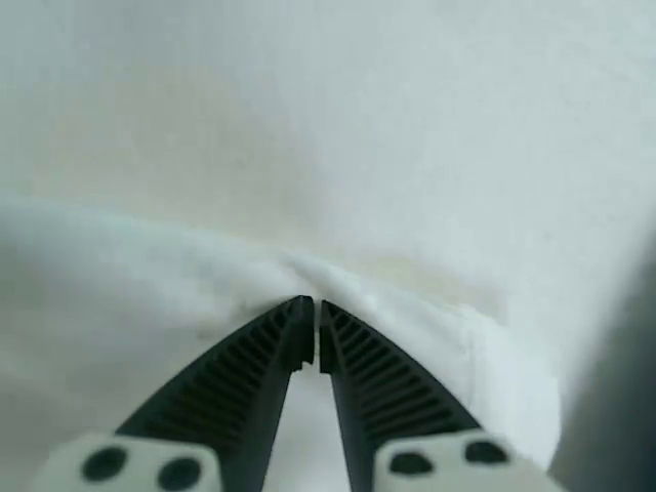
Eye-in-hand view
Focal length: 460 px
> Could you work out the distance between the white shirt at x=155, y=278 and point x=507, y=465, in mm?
102 mm
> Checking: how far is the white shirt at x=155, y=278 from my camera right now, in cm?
13.2 cm
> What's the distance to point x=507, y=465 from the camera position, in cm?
7.3 cm
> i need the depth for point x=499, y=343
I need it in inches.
5.4 in
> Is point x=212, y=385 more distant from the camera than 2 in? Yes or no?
yes
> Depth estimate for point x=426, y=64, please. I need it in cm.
13.0 cm
